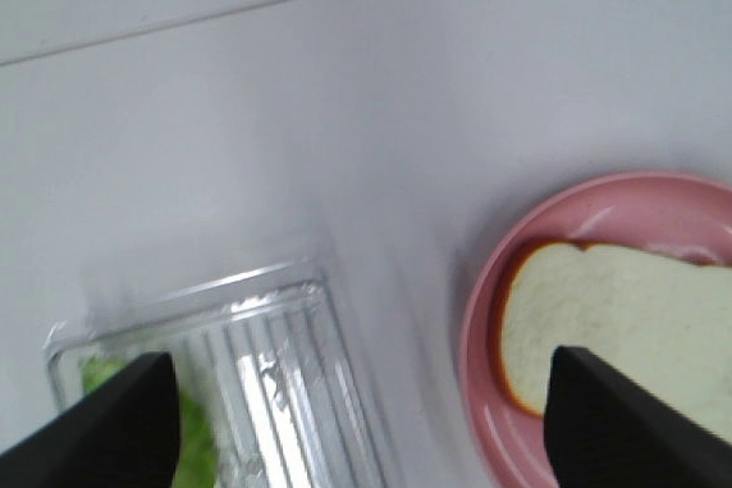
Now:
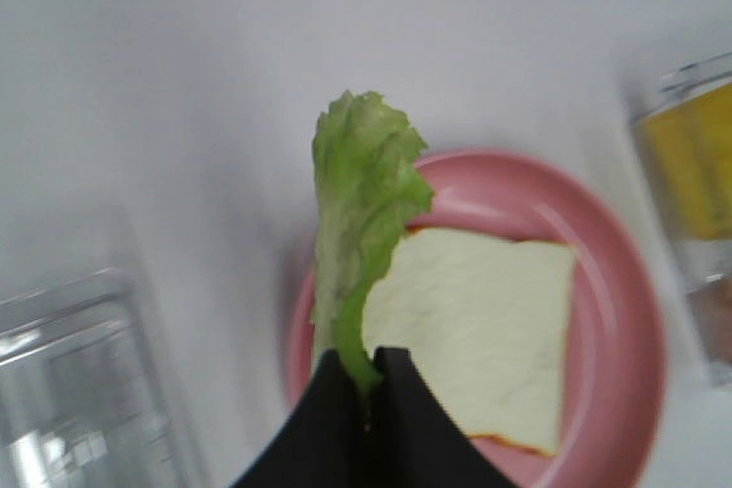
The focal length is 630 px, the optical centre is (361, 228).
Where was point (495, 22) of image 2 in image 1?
[707, 29]
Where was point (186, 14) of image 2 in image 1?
[389, 33]
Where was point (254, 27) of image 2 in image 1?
[449, 43]
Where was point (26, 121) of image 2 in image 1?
[255, 128]
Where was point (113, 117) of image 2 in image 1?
[322, 126]
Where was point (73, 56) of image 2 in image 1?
[294, 73]
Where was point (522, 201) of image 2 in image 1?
[715, 224]
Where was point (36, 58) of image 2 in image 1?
[266, 75]
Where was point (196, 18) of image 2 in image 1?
[398, 36]
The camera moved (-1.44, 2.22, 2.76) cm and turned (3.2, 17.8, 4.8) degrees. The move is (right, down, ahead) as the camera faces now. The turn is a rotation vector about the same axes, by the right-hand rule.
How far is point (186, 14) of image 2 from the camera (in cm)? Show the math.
In image 1: (389, 33)
Lens distortion: small
Corrected for the turn = (389, 33) rotated by (-3.2, -17.8, -4.8) degrees = (175, 71)
Parallax in y = 71 - 14 = 57 px
Pixels from centre = 71 - 228 = -157 px
Depth = (focal length * move down - pixels from centre * move ahead) / parallax = (630 * 2.22 - (-157) * 2.76) / 57 = (1398.6 - (-433.32)) / 57 = 1831.92 / 57 = 32.1 cm
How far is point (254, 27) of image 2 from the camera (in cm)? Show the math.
In image 1: (449, 43)
Lens distortion: small
Corrected for the turn = (449, 43) rotated by (-3.2, -17.8, -4.8) degrees = (238, 81)
Parallax in y = 81 - 27 = 54 px
Pixels from centre = 81 - 228 = -147 px
Depth = (focal length * move down - pixels from centre * move ahead) / parallax = (630 * 2.22 - (-147) * 2.76) / 54 = (1398.6 - (-405.72)) / 54 = 1804.32 / 54 = 33.4 cm
